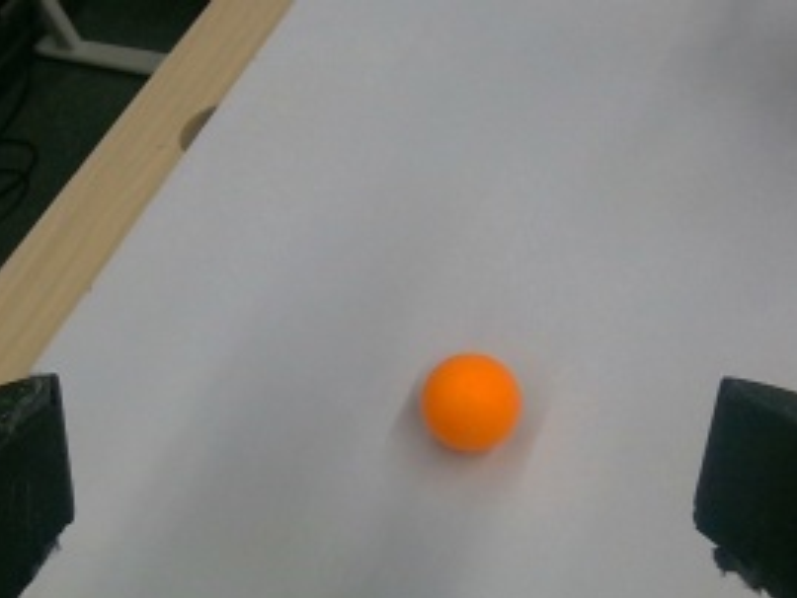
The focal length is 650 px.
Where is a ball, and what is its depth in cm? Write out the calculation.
Location: (469, 401)
Endpoints: (419, 404), (522, 404)
Size in pixels = 522 - 419 = 103 px
True size ~ 4.1 cm
Depth = focal length * true size / size in pixels = 650 * 4.1 / 103 = 25.9 cm
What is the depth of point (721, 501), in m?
0.084
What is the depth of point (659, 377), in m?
0.277
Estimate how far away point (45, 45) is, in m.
1.845
